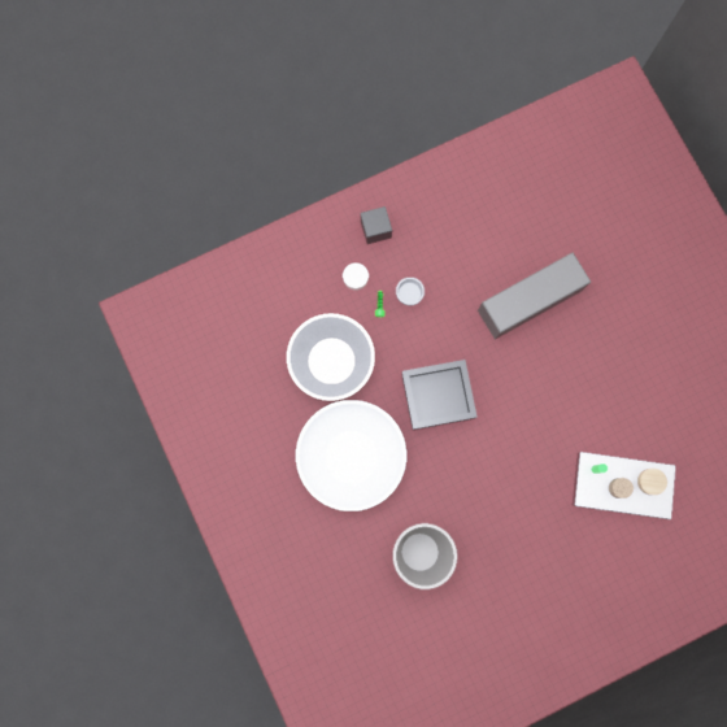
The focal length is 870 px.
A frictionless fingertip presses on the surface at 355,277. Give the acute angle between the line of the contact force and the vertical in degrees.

approx. 1°

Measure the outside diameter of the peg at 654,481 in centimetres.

approx. 3.4 cm

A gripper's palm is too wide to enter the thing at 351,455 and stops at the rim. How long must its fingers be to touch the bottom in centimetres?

approx. 4.5 cm

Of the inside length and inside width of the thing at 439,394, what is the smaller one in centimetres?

approx. 6.0 cm

